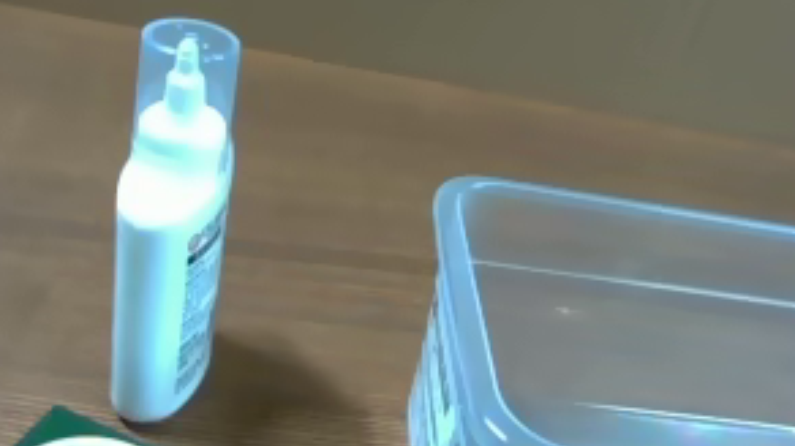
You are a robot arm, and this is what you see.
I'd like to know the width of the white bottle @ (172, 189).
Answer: It's about 3 cm across.
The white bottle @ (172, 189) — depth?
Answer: That's 27 cm.
